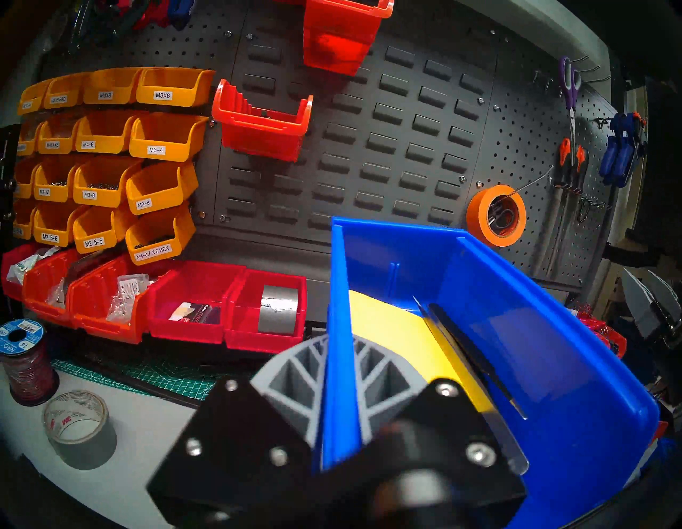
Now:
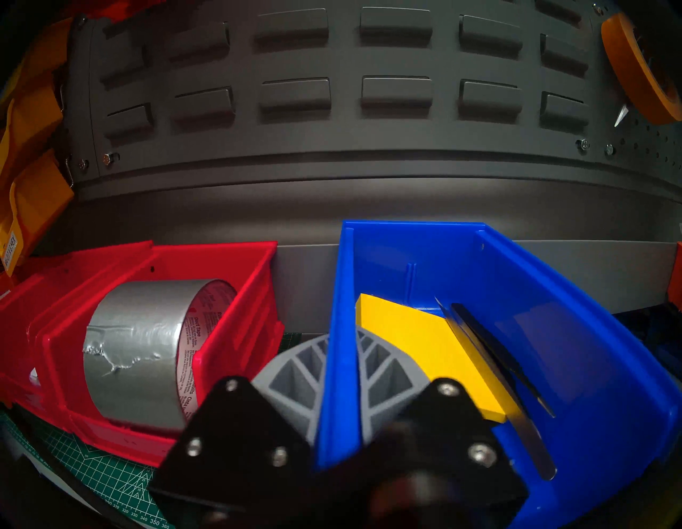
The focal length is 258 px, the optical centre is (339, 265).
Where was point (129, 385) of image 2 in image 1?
[279, 316]
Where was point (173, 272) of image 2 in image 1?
[253, 282]
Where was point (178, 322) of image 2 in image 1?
[296, 299]
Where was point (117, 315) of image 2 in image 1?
[272, 295]
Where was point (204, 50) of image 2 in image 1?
[290, 188]
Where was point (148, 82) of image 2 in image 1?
[258, 191]
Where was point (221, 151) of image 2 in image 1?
[286, 233]
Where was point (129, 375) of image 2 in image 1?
[280, 313]
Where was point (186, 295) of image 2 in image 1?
[293, 292]
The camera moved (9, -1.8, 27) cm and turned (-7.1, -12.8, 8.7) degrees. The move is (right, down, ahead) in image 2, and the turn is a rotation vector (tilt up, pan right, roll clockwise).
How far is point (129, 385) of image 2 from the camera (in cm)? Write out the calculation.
In image 1: (279, 316)
Lens distortion: too large to triangulate
Estimated depth ~ 8.9 cm
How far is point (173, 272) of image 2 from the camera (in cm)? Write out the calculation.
In image 1: (253, 282)
Lens distortion: too large to triangulate
Estimated depth ~ 20.1 cm
